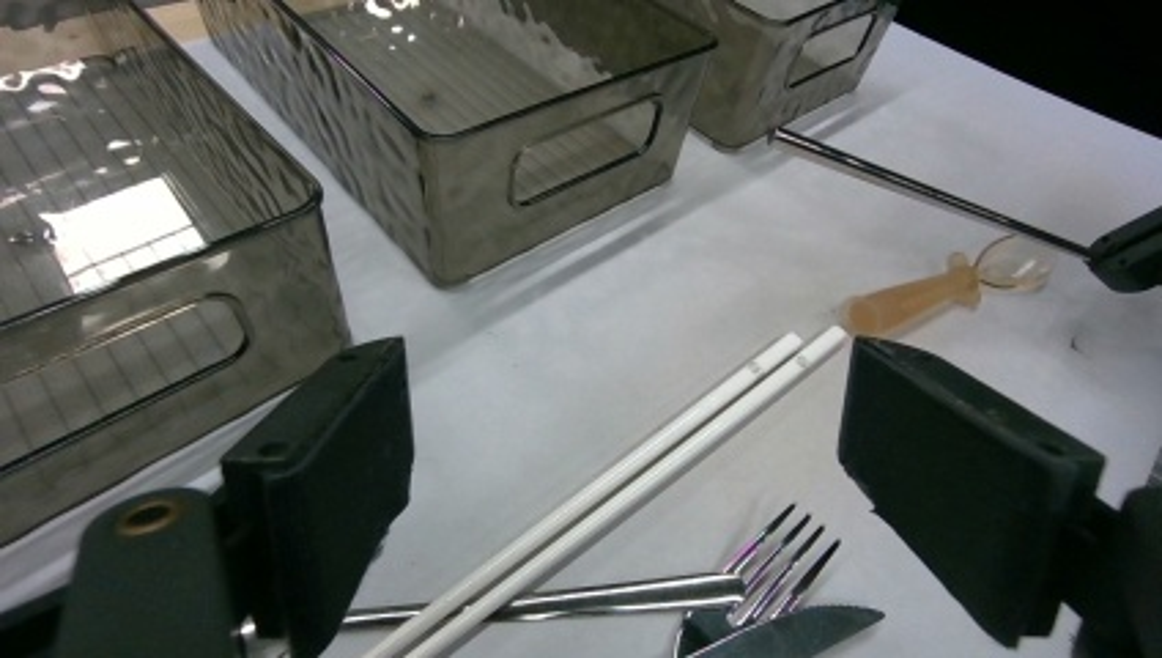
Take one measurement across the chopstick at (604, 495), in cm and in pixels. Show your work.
Actual size ≈ 1.5 cm
Opposite edges: (594, 482), (621, 516)
Apparent size = √((621 - 594)² + (516 - 482)²) = 43 px
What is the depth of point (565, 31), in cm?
33.8
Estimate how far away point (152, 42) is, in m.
0.23
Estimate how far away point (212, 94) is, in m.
0.20
